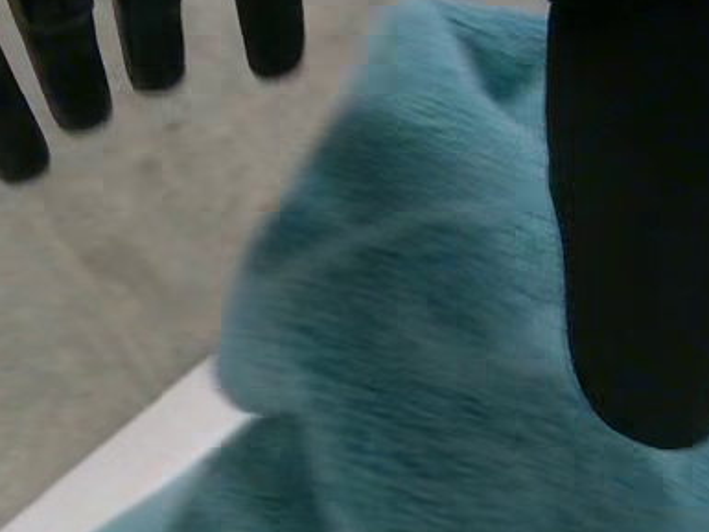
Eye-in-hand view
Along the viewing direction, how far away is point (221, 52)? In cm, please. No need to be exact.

62 centimetres

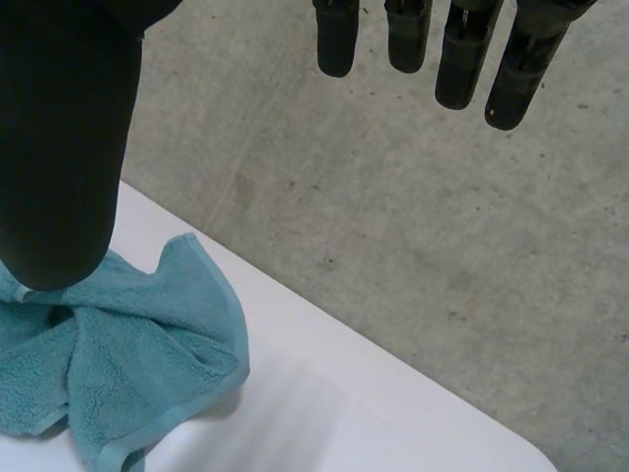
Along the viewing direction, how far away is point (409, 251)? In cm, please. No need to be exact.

66 centimetres

